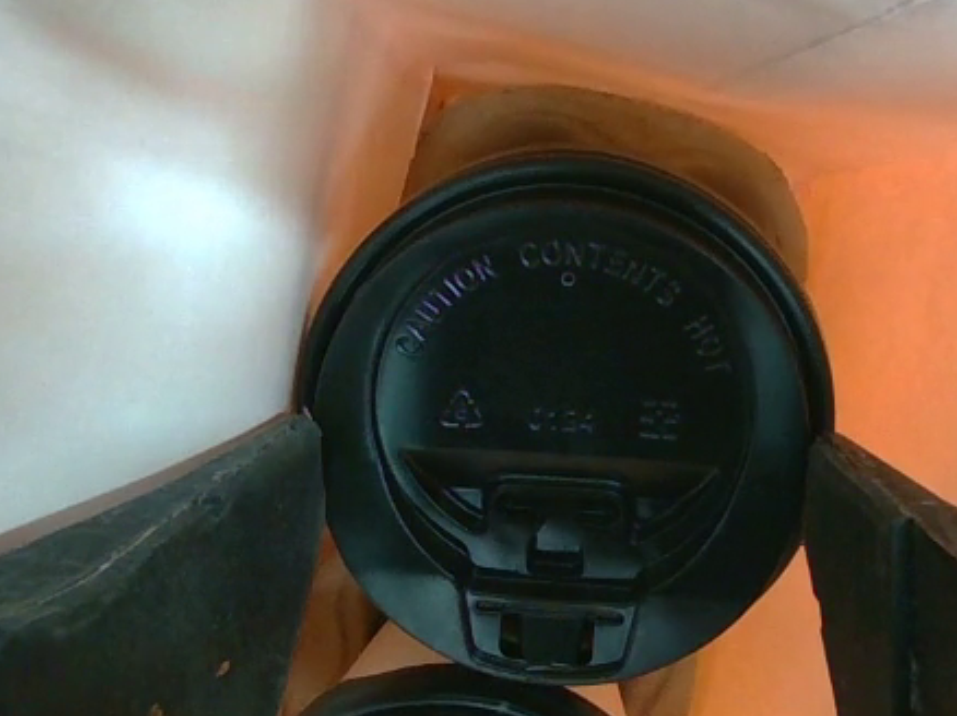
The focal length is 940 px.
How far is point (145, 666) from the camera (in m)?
0.090
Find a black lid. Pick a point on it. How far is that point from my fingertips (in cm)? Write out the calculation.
Where the fingertips would meet: pixel (560, 444), depth ~ 14.9 cm
Black lid: pixel (564, 385), depth ~ 13.8 cm
Forward = object depth - fingertip depth = 13.8 - 14.9 = -1.1 cm
Right of the fingertips ~ 0.1 cm
Down from the fingertips ~ -1.0 cm
Total distance = sqrt(forward**2 + right**2 + down**2) = sqrt((-1.1)**2 + 0.1**2 + (-1.0)**2) = 1.5 cm
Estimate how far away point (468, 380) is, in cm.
13.9
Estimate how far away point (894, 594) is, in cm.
9.9
